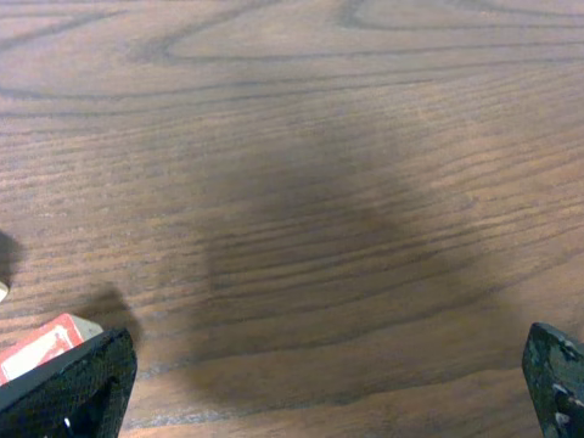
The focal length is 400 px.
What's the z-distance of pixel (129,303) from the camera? 191 millimetres
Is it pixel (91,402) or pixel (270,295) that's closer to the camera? Pixel (91,402)
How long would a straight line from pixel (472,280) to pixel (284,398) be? 110 millimetres
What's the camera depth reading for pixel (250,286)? 195 millimetres
